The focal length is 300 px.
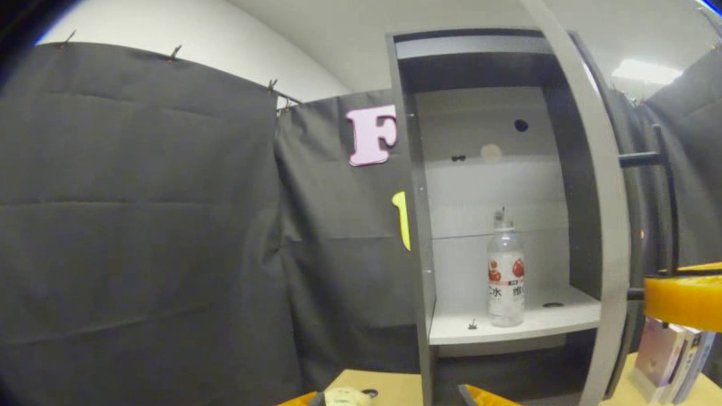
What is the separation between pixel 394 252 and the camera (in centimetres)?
100.8

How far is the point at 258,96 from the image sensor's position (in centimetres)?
127.2

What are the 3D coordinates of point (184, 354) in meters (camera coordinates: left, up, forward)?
(0.587, -0.518, 0.688)

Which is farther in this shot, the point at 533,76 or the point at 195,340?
the point at 195,340

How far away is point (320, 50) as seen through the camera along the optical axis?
90.50 inches

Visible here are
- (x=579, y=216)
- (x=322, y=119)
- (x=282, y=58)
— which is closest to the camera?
(x=579, y=216)

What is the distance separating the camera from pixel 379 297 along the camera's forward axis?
982 mm

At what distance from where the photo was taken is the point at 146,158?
2.500 ft

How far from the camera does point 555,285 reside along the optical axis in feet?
1.94

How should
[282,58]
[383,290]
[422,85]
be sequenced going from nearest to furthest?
[422,85] → [383,290] → [282,58]

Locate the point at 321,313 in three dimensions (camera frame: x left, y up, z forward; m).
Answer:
(0.158, -0.477, 1.038)

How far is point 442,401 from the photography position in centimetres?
43.9

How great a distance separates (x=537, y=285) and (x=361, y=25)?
235.8 centimetres

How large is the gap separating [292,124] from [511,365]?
4.406 ft

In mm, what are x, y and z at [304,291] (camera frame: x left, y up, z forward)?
(226, -387, 1071)

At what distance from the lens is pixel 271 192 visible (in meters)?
1.18

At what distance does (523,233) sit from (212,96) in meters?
1.25

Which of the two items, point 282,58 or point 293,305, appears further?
point 282,58

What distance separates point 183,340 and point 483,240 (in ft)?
3.16

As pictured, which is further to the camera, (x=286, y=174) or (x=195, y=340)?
(x=286, y=174)

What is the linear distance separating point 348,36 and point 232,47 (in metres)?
1.13

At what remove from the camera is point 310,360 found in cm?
104.1

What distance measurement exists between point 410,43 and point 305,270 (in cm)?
93.8
